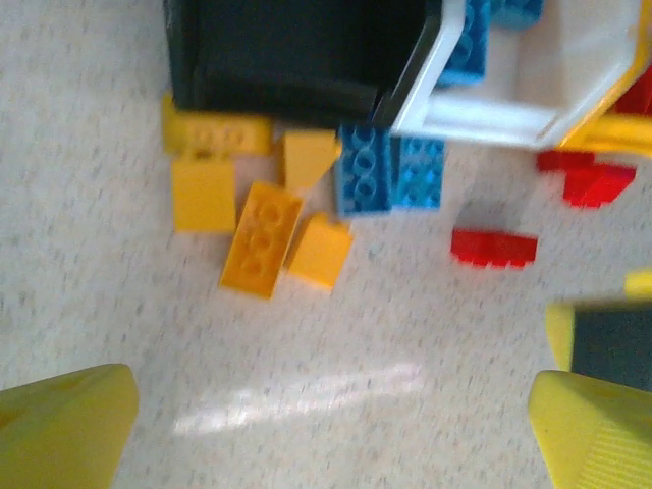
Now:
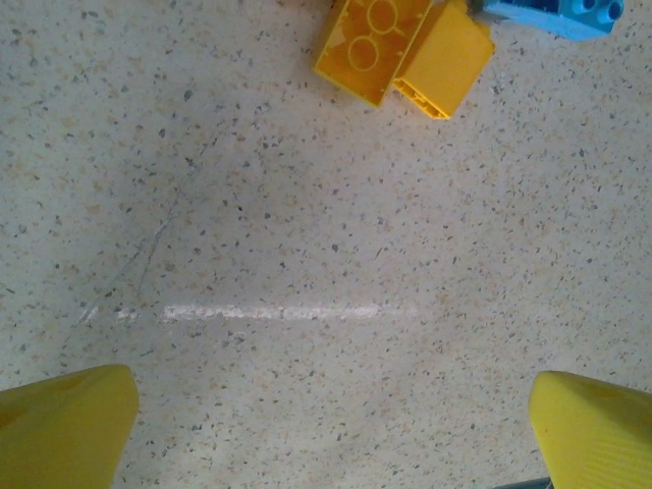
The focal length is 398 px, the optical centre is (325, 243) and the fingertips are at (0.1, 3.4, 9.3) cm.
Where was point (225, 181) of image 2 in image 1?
[174, 361]
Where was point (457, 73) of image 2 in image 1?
[330, 259]
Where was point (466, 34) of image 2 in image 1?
[328, 235]
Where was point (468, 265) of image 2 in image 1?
[382, 385]
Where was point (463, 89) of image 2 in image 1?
[337, 267]
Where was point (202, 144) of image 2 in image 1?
[153, 340]
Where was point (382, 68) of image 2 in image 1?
[269, 272]
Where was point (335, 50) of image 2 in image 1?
[232, 270]
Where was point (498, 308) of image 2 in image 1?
[419, 414]
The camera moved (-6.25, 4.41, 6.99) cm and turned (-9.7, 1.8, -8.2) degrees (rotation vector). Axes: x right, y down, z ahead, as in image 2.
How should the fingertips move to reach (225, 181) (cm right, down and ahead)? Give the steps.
Match in image 1: (174, 361)
Lens distortion: small
Without the rotation = (174, 361) rotated by (9.7, -1.8, 8.2) degrees = (154, 269)
Parallax in y = 269 - 181 = 88 px
Pixels from centre = 269 - 243 = 26 px
Depth = (focal length * move down - pixels from centre * move ahead) / parallax = (398 * 4.41 - 26 * 6.99) / 88 = (1755.18 - 181.74) / 88 = 1573.44 / 88 = 17.9 cm
Right of the camera = (x - centre x) * depth / focal length = (225 - 325) * 17.9 / 398 = -4.5 cm
Down from the camera = (y - centre y) * depth / focal length = (181 - 243) * 17.9 / 398 = -2.8 cm
Offset = (right, down, depth) - fingertips = (-4.5, -2.8, 17.9) - (0.1, 3.4, 9.3) = (-4.6, -6.2, 8.6) cm
Would closing now pinch that exact spot? no
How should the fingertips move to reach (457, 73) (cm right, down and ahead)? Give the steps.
Match in image 1: (330, 259)
Lens distortion: small
Without the rotation = (330, 259) rotated by (9.7, -1.8, 8.2) degrees = (320, 191)
Parallax in x = 320 - 457 = -137 px
Pixels from centre = 320 - 325 = -5 px
Depth = (focal length * move right - pixels from centre * move ahead) / parallax = (398 * (-6.25) - (-5) * 6.99) / (-137) = (-2487.5 - (-34.95)) / (-137) = -2452.55 / (-137) = 17.9 cm
Right of the camera = (x - centre x) * depth / focal length = (457 - 325) * 17.9 / 398 = 5.9 cm
Down from the camera = (y - centre y) * depth / focal length = (73 - 243) * 17.9 / 398 = -7.6 cm
Offset = (right, down, depth) - fingertips = (5.9, -7.6, 17.9) - (0.1, 3.4, 9.3) = (5.8, -11.0, 8.6) cm
Would closing now pinch that exact spot? no
